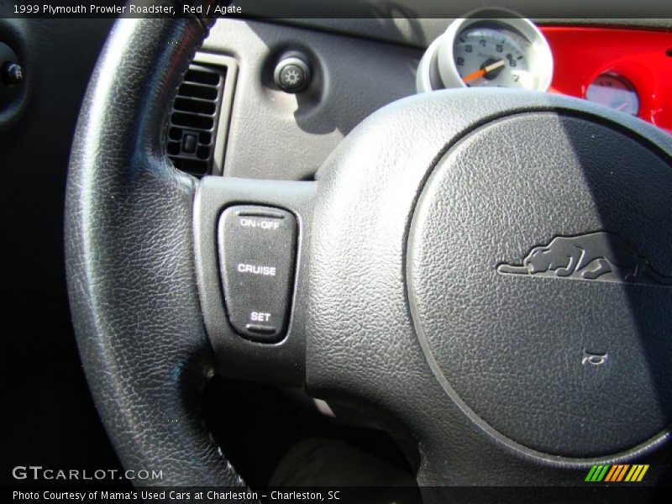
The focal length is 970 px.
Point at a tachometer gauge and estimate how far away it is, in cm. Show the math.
Position in the image: (487, 55)
Edge pixels: (420, 63), (549, 49)
Apparent span = √((549 - 420)² + (63 - 49)²) = 130 px
Physical span ≈ 9.2 cm
Depth = focal length × physical span / apparent span = 970 × 9.2 / 130 = 68.6 cm
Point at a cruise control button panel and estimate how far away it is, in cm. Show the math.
Position in the image: (258, 269)
Edge pixels: (254, 207), (259, 341)
Apparent span = √((259 - 254)² + (341 - 207)²) = 134 px
Physical span ≈ 6.9 cm
Depth = focal length × physical span / apparent span = 970 × 6.9 / 134 = 49.9 cm
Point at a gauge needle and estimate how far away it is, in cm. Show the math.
Position in the image: (483, 70)
Edge pixels: (463, 80), (503, 61)
Apparent span = √((503 - 463)² + (80 - 61)²) = 44 px
Physical span ≈ 3.1 cm
Depth = focal length × physical span / apparent span = 970 × 3.1 / 44 = 68.3 cm
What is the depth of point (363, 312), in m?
0.495
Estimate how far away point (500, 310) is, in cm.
49.3
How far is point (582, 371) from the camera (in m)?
0.494
